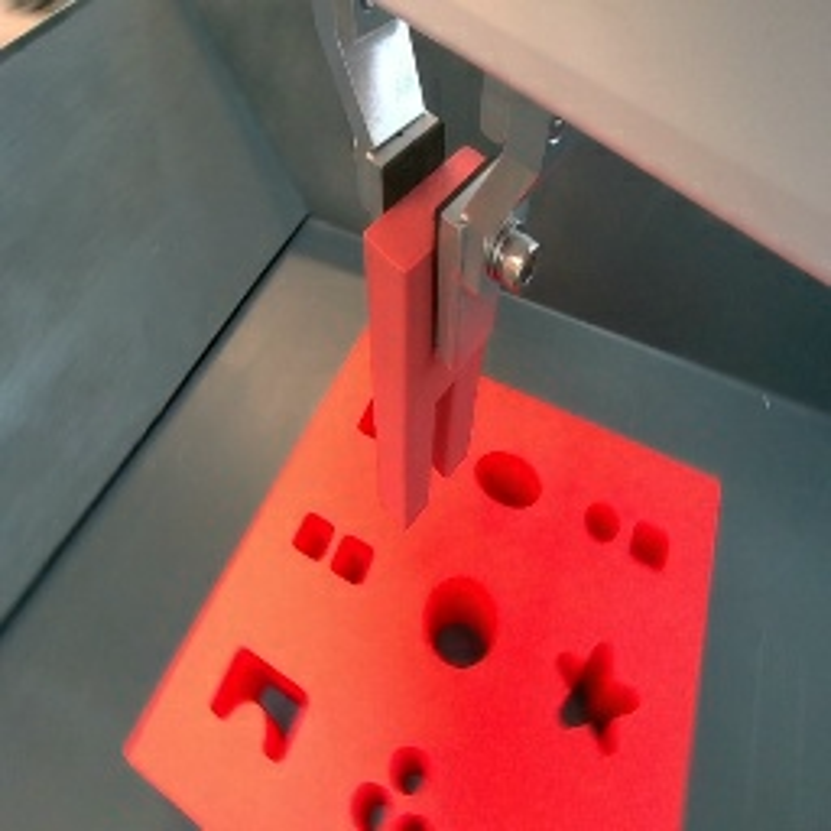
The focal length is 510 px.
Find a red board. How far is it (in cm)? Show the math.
Location: (527, 654)
Edges: (222, 578), (703, 631)
Size in the image = sqrt((703 - 222)**2 + (631 - 578)**2) = 484 px
True size ~ 24.2 cm
Distance from the camera = focal length * true size / size in the image = 510 * 24.2 / 484 = 25.5 cm
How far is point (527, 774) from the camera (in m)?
0.218
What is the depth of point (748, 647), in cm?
28.5
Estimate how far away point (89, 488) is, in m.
0.346
